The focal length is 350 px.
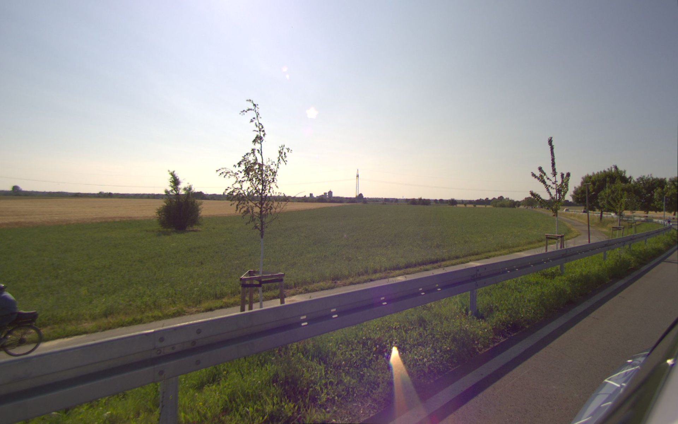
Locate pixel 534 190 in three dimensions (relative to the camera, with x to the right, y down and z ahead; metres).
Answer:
(9.12, -0.77, 15.94)

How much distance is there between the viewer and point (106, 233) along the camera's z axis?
3446 cm

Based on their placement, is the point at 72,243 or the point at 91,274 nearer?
the point at 91,274

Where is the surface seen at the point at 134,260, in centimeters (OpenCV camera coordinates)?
(-1135, 286, 1994)

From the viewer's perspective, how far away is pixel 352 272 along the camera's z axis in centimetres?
1836

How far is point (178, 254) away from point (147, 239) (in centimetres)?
900

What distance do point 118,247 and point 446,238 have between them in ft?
91.8

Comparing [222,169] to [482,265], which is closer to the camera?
[222,169]

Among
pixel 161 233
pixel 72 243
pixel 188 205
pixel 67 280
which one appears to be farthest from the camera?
pixel 188 205

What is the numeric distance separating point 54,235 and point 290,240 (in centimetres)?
2092

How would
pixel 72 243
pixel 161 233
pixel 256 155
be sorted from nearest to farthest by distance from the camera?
1. pixel 256 155
2. pixel 72 243
3. pixel 161 233

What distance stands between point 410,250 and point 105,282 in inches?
757

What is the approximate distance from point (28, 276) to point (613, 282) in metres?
20.9

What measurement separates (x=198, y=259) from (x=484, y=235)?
29.6m

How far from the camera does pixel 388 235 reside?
35.6 metres

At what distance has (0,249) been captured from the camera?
70.8ft

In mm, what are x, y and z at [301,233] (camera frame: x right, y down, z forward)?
(-3424, 2496, 36117)

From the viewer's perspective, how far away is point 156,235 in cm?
3228

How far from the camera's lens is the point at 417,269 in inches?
794

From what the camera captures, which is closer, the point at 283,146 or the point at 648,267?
the point at 283,146

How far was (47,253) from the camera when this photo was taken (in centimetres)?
2185

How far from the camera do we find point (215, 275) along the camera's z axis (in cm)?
1681

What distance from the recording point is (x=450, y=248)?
2715cm
